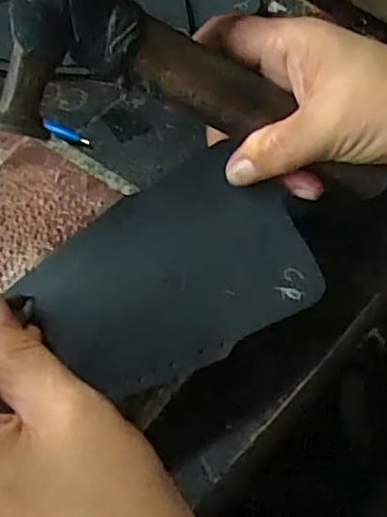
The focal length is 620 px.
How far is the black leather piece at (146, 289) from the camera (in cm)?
26.5
